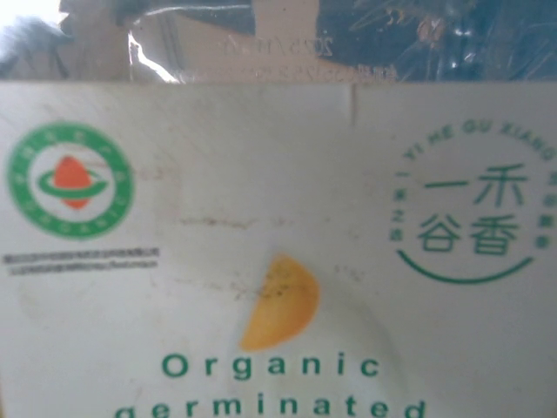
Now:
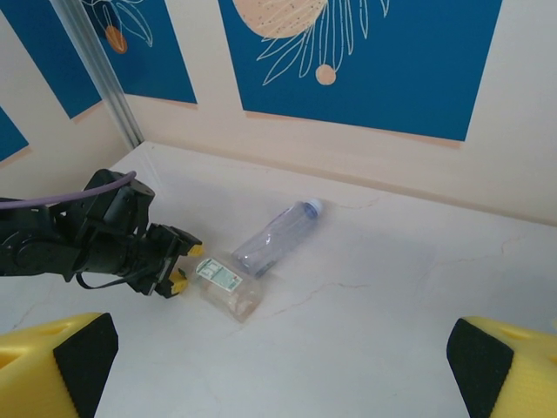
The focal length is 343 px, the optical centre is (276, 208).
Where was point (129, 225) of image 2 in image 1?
moved
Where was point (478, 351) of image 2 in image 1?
on the gripper
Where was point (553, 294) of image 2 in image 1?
out of view
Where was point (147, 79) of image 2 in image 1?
out of view
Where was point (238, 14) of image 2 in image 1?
out of view
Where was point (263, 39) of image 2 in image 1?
out of view
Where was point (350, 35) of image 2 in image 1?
out of view
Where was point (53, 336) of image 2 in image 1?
on the gripper
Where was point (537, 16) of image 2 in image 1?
out of view
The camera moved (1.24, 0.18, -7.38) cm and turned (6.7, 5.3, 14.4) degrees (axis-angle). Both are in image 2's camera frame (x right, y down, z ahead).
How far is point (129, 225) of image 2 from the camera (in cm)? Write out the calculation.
Same point in image 1: it moved, so can't triangulate
Depth ≈ 41.5 cm
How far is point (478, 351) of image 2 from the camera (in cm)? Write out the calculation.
Same point in image 1: it moves with the camera, so can't triangulate
Depth ≈ 8.1 cm
